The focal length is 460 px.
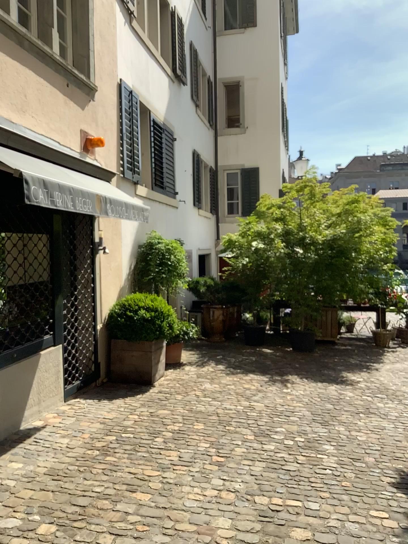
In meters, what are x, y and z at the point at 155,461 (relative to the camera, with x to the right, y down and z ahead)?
(-0.38, 1.44, 3.45)

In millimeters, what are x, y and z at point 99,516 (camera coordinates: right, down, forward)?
(-617, 1446, 2676)

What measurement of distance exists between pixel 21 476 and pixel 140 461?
837 mm

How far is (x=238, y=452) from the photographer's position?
145 inches

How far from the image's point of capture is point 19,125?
13.0 feet

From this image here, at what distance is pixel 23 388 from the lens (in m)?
4.17

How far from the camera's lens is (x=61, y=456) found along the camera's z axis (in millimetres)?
3508

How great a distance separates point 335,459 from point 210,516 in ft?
4.54

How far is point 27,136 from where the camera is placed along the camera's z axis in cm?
405

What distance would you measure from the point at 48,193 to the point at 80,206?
541 millimetres

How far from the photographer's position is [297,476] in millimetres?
3305

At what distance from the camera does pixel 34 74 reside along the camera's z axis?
171 inches

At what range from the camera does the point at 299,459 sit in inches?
142

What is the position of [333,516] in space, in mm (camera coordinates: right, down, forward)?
(782, 1493, 2764)

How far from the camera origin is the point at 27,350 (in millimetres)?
4324
